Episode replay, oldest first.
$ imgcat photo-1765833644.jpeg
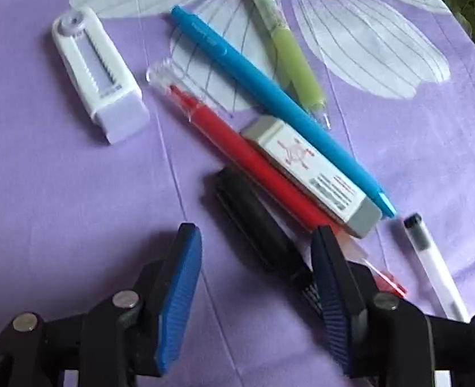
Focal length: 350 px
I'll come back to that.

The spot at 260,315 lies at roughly 4.9 inches from the camera.
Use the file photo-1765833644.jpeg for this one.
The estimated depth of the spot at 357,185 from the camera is 5.3 inches.
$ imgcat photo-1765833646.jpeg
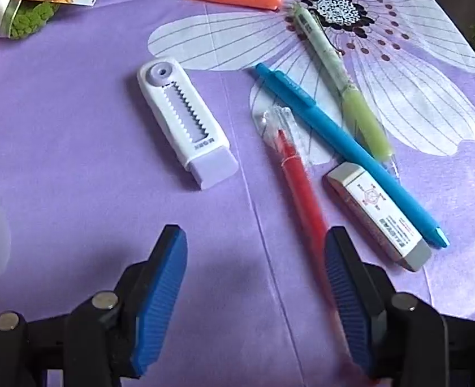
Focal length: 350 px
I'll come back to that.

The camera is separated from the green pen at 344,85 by 7.2 inches.
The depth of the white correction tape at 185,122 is 6.4 inches.
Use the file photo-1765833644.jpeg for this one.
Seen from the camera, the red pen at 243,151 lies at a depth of 5.4 inches.
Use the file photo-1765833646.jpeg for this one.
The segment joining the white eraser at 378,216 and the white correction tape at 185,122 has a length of 4.0 inches.
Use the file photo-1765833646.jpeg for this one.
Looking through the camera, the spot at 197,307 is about 5.7 inches away.
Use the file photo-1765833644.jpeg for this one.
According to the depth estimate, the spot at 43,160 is 5.3 inches from the camera.
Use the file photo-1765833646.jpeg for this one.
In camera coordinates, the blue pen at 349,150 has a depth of 6.7 inches.
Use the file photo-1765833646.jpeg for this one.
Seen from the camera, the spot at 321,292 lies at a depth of 5.9 inches.
